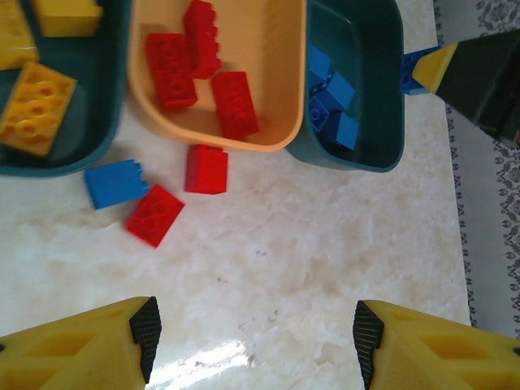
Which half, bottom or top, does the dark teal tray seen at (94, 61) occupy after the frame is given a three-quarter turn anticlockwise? top
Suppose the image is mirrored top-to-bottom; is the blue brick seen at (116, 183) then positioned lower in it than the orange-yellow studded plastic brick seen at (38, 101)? no
